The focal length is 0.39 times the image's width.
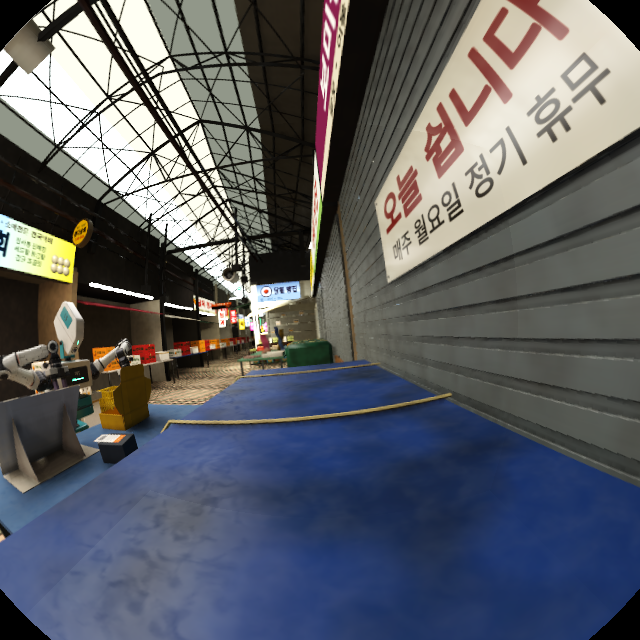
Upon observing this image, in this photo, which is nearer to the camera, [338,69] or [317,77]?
[338,69]

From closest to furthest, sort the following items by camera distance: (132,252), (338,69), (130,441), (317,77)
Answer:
(130,441), (338,69), (317,77), (132,252)

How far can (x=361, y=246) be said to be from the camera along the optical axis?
1683mm

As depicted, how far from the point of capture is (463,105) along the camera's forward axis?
378mm

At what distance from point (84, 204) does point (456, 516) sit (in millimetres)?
6883

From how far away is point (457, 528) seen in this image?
0.493 feet

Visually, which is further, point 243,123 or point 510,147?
point 243,123

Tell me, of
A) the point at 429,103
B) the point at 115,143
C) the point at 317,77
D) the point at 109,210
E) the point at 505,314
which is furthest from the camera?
the point at 109,210

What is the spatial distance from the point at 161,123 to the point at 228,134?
106.74 inches

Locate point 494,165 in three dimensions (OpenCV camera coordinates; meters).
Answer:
(0.365, -0.323, 0.367)

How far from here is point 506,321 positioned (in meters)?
0.437

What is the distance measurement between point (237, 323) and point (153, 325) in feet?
47.443

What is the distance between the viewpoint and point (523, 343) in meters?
0.394

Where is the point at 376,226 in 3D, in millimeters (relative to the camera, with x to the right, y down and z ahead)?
(310, -514, 1296)

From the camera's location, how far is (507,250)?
1.332 ft

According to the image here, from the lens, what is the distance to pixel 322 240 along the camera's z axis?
3.633 meters

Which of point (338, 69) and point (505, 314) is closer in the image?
point (505, 314)

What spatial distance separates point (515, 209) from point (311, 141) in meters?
5.061

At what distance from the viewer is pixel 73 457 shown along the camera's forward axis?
50.1cm

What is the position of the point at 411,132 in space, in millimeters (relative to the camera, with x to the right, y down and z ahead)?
(319, -653, 666)

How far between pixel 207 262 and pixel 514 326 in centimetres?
1337.8

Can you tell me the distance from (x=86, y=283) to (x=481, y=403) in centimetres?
647.9

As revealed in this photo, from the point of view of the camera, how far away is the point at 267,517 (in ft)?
0.684
